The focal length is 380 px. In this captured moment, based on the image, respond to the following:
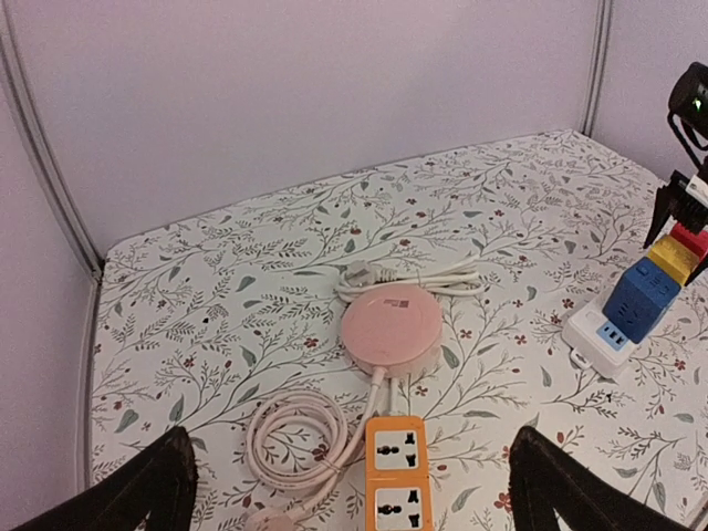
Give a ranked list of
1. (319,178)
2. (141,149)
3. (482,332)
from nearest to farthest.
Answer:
1. (482,332)
2. (141,149)
3. (319,178)

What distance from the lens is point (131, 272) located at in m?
0.504

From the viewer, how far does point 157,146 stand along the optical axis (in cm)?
51.4

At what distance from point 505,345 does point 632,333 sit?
145 millimetres

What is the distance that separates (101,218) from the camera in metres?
0.533

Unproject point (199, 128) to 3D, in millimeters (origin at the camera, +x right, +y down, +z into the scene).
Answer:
(-234, -203, 528)

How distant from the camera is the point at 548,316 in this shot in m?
0.397

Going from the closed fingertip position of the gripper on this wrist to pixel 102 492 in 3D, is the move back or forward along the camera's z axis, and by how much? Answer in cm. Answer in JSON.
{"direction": "back", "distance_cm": 3.6}

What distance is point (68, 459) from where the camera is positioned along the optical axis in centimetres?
30.0

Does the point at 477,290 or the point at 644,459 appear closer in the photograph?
the point at 644,459

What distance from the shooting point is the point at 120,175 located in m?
0.511

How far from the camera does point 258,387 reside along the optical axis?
1.166 ft

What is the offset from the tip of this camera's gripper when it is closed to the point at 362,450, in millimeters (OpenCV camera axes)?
(10, 113, 209)

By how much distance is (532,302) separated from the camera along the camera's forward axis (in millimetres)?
417

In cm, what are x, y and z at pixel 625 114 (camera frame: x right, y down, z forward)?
(70.6, -37.5, 74.4)

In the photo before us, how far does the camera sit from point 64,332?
16.10 inches

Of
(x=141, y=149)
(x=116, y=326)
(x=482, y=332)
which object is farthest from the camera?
(x=141, y=149)

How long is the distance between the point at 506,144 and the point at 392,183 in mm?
326

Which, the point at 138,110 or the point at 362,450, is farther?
the point at 138,110

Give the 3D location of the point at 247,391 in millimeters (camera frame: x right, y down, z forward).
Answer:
(-104, 131, 354)

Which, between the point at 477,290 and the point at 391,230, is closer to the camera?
the point at 477,290

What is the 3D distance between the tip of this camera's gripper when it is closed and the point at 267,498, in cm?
24.0

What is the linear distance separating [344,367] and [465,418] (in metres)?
0.129

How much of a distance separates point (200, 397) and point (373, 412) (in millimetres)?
176

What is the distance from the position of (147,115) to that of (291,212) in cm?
27.5

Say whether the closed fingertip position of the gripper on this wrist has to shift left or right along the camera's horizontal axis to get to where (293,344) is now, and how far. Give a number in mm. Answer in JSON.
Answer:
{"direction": "left", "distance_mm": 62}

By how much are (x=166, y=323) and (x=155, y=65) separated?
1.183ft
